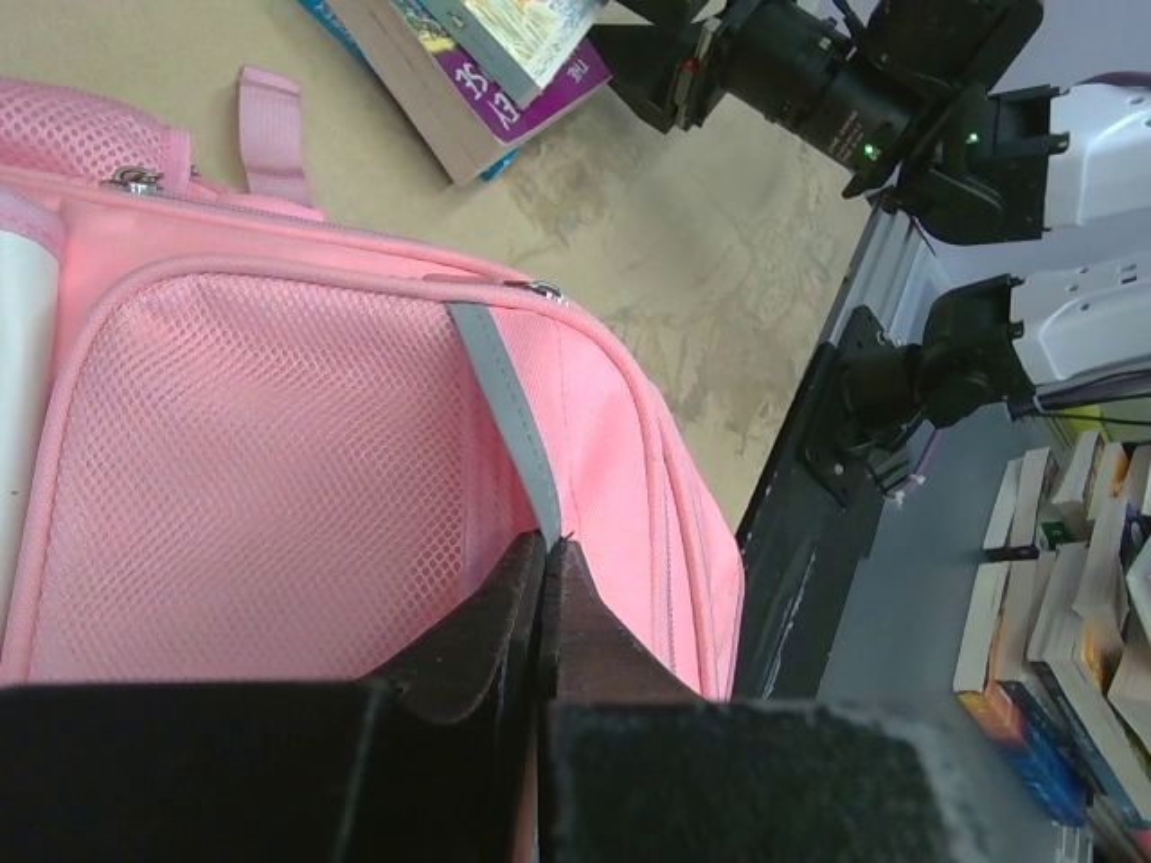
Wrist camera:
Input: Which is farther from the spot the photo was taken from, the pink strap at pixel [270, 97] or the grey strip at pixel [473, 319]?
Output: pink strap
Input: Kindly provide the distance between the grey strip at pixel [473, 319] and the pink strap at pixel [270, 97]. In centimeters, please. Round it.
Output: 24
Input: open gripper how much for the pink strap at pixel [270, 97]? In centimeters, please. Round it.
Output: 3
